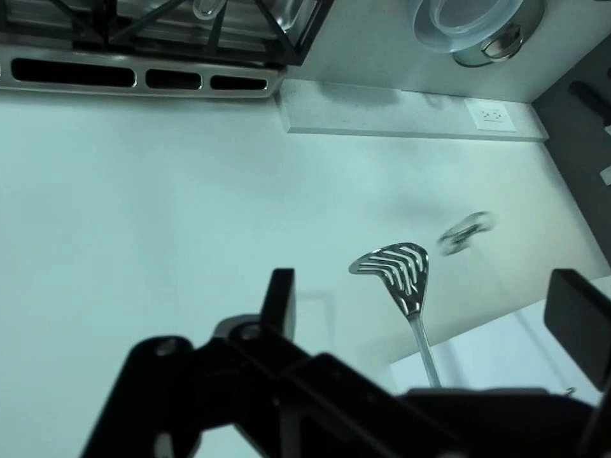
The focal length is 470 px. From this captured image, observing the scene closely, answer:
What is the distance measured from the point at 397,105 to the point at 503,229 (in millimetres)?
321

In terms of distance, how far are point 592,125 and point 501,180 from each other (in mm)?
249

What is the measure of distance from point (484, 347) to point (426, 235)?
0.334 m

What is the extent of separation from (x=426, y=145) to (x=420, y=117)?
5.9 centimetres

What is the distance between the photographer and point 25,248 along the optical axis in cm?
54.4

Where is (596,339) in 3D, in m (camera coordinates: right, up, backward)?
(0.081, -0.031, -0.126)

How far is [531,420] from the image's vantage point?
8.5cm

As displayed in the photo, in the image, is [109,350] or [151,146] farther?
[151,146]

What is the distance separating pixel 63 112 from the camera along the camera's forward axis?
63.6 cm

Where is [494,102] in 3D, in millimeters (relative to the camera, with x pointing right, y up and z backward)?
(439, 295, -1065)

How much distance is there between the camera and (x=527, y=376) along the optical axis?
44.6 cm

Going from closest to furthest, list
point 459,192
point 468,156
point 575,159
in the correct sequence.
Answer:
point 459,192, point 468,156, point 575,159

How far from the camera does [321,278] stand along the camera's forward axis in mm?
680

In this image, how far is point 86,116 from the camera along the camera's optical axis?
2.130ft

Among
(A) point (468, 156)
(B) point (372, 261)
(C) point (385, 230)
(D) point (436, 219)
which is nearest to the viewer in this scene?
(B) point (372, 261)

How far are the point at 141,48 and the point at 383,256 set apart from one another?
0.418 meters

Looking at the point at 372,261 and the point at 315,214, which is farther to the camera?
the point at 315,214

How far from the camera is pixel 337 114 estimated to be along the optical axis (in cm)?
83.1

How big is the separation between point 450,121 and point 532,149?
263 mm

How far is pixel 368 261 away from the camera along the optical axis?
51.1cm

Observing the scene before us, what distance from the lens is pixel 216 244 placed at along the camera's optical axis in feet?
2.100

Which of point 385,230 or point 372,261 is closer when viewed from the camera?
point 372,261

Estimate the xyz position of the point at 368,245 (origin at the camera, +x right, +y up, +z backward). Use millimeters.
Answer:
(103, -26, -746)
